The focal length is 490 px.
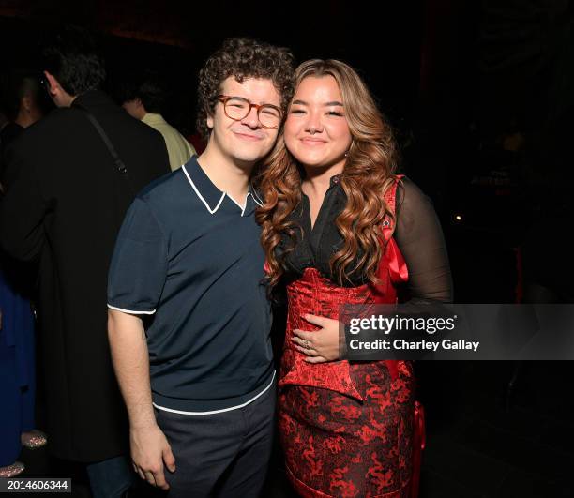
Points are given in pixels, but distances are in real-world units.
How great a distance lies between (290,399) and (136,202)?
0.90 meters

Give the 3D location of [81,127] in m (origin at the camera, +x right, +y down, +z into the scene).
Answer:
(-0.84, -0.50, 1.98)

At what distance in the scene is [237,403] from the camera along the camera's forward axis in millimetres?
1550

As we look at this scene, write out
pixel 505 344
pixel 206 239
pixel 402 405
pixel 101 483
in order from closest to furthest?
pixel 206 239 < pixel 402 405 < pixel 101 483 < pixel 505 344

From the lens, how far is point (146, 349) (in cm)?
142

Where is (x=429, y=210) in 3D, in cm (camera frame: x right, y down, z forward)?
(47, -13, 162)

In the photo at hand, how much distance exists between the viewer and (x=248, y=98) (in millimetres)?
1527

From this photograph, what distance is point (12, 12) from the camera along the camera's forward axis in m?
5.15

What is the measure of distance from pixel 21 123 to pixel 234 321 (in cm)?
271

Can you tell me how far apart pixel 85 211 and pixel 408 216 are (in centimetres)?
127

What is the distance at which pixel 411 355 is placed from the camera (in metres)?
1.73

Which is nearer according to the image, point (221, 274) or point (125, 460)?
point (221, 274)

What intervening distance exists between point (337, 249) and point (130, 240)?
67cm

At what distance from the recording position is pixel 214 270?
4.73 feet

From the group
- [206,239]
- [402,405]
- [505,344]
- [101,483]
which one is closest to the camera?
[206,239]

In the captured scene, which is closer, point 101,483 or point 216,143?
point 216,143

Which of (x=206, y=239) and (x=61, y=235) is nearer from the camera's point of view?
(x=206, y=239)

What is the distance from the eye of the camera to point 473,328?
450cm

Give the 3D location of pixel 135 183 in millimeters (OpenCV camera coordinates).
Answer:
(-645, -280, 2074)

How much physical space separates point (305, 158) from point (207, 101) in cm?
37

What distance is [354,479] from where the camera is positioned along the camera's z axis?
163cm

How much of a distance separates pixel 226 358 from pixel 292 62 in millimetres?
998

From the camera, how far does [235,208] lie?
1.53 meters
